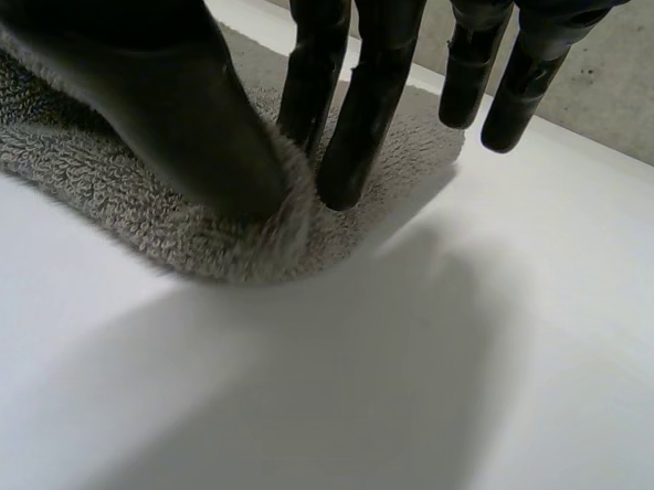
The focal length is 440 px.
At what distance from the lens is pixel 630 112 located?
565mm

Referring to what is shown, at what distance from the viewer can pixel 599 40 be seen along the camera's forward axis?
0.563 metres

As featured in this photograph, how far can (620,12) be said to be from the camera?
54.2cm

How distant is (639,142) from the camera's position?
568mm

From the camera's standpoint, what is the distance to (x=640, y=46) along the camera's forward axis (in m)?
0.540

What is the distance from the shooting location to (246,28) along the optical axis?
0.659 metres
